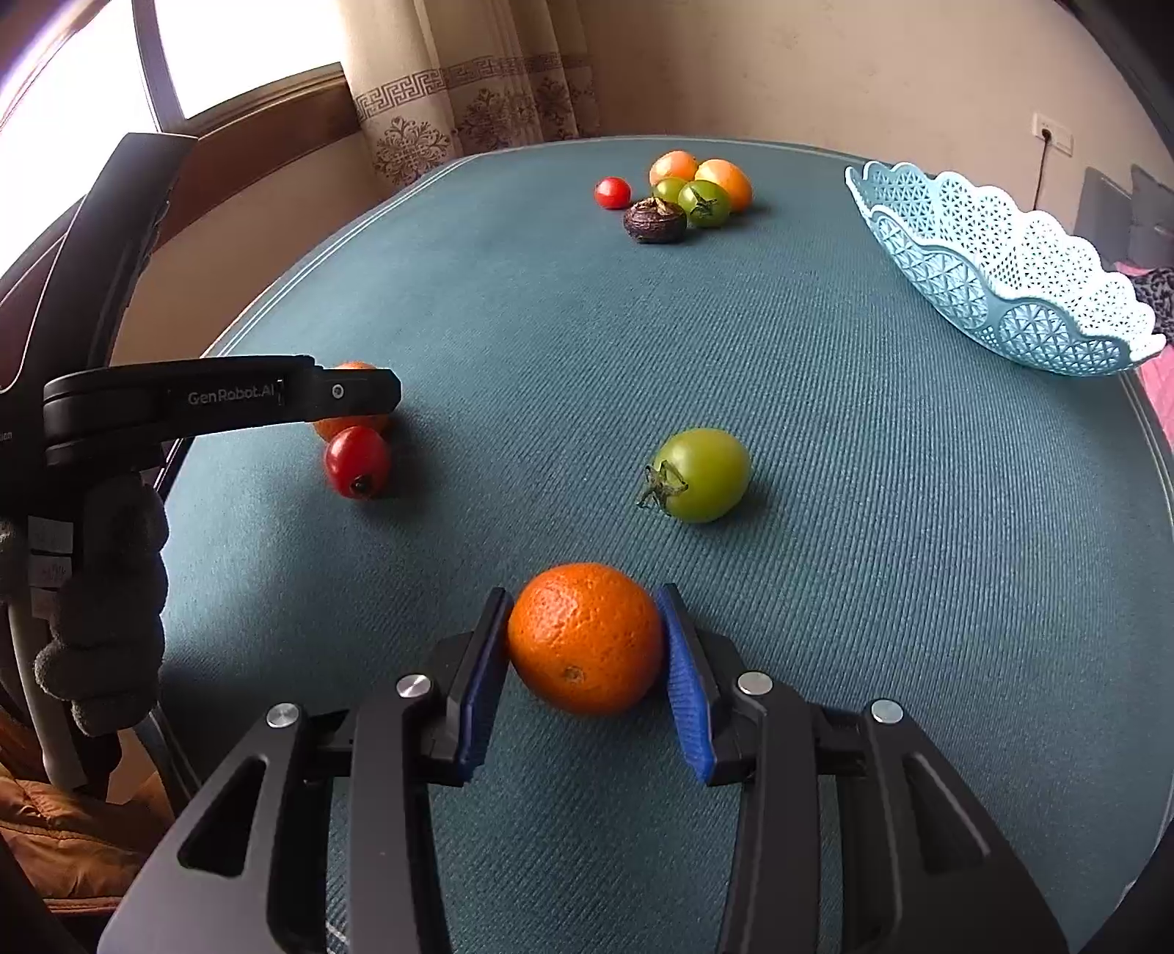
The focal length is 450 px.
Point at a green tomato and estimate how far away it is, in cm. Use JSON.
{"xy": [698, 475], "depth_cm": 12.2}
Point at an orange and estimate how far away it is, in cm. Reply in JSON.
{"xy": [585, 641], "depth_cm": 9.1}
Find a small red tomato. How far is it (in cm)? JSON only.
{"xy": [356, 461], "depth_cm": 15.6}
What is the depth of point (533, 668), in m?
0.094
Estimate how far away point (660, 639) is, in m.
0.099
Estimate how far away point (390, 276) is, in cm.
29.3
